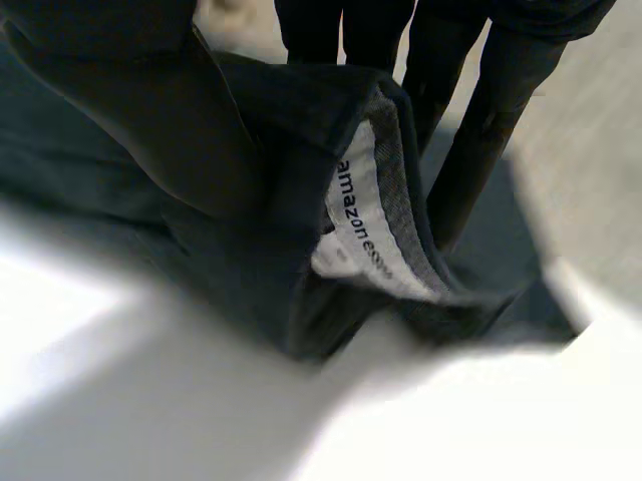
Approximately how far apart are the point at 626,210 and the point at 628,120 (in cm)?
12.5

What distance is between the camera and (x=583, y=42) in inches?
21.00

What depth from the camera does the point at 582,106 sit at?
0.55 metres

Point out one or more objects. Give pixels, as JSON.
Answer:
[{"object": "white label", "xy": [367, 216]}]

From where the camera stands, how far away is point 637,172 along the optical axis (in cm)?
53.9

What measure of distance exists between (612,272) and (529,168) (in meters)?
0.19

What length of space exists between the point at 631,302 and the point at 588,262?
0.10 m

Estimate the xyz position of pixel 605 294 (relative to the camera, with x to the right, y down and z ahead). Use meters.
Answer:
(0.328, 0.065, 0.447)

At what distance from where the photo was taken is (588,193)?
1.878 feet

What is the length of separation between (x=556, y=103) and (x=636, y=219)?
199mm

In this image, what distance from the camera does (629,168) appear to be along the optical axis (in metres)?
0.54

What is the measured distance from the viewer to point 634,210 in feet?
1.81

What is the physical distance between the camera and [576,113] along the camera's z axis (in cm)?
55.6

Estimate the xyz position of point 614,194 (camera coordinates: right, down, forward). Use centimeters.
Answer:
(42.3, -6.1, 55.7)

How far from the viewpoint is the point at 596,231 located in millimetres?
579
